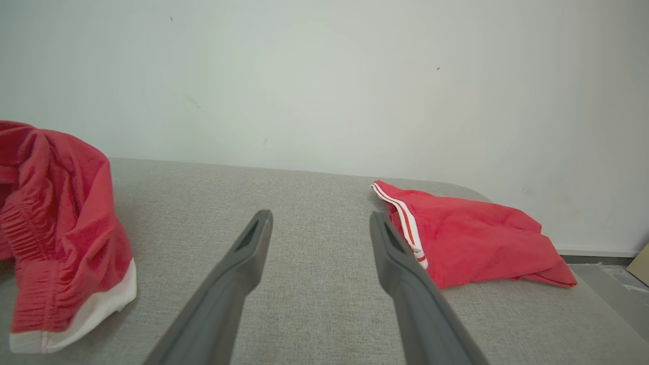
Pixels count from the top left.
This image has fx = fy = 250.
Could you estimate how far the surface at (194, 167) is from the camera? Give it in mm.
414 millimeters

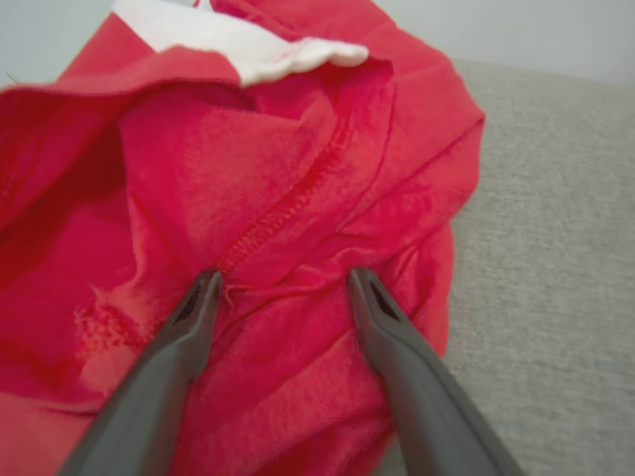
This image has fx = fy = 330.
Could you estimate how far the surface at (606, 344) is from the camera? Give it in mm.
95 millimeters

